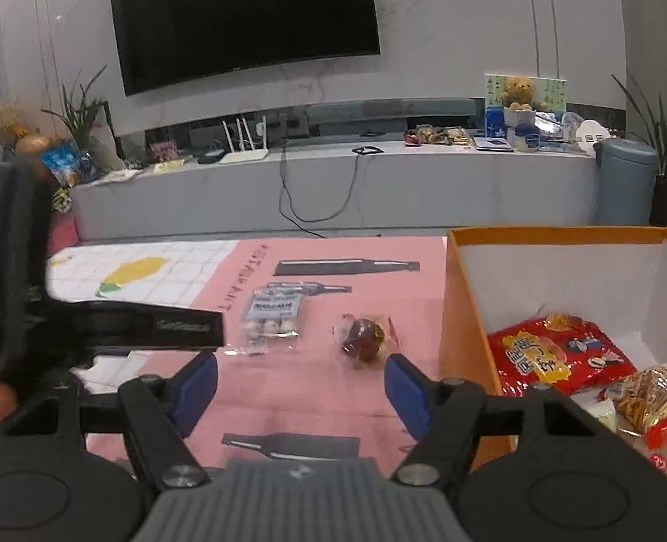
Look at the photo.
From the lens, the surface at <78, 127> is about 1.608 m away.
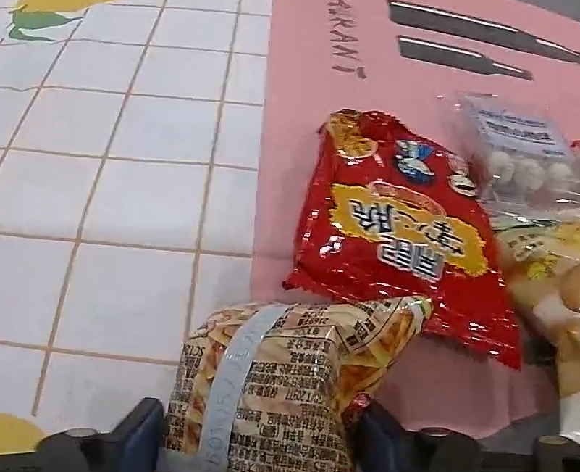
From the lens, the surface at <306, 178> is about 0.240 m away.
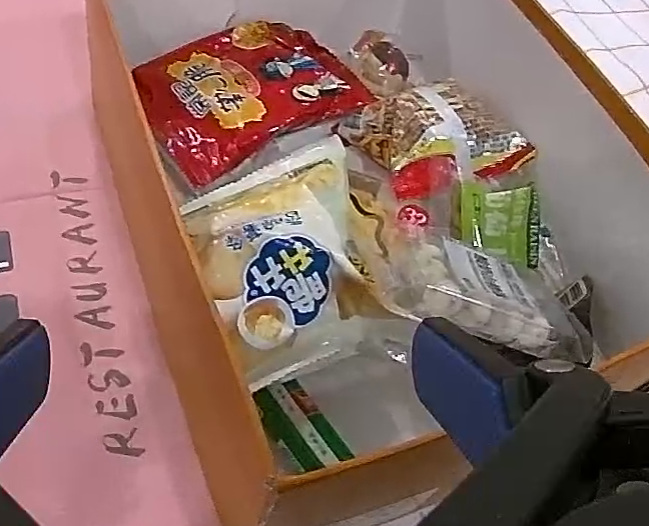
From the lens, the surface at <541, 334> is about 0.314 m away.
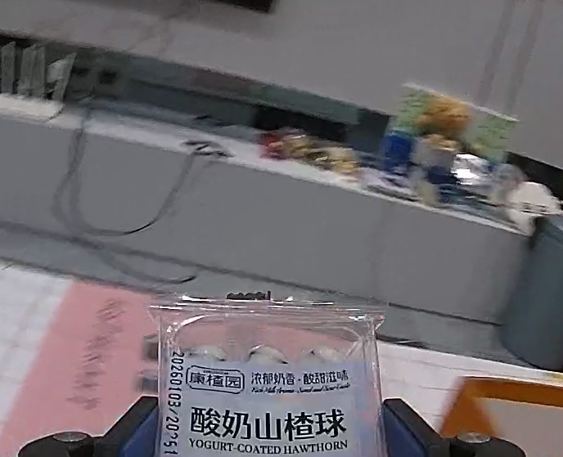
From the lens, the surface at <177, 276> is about 1.525 m away.
